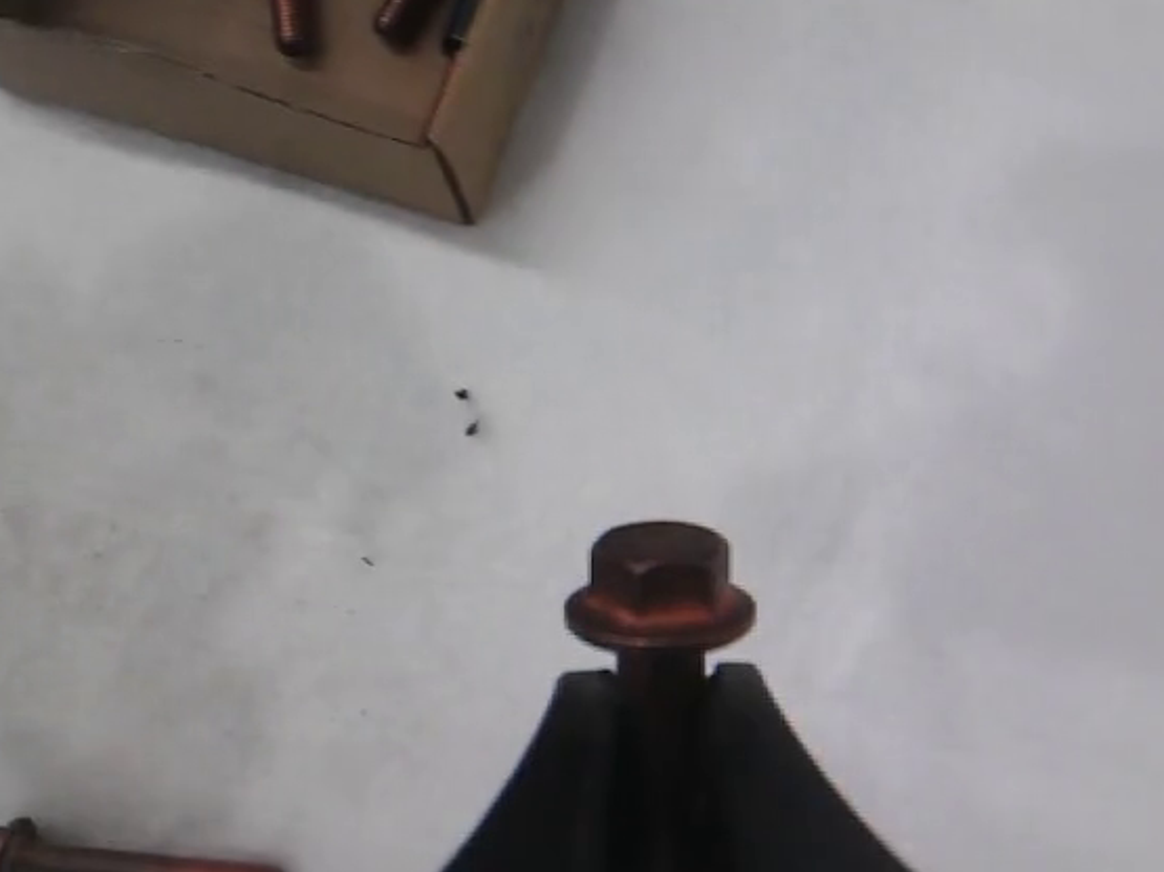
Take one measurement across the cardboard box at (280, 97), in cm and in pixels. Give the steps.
True size ≈ 14.0 cm
Edge pixels: (22, 97), (525, 97)
Apparent size = 525 − 22 = 503 px
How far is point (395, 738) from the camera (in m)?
0.268
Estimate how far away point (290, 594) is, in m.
0.273
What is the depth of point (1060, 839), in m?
0.265
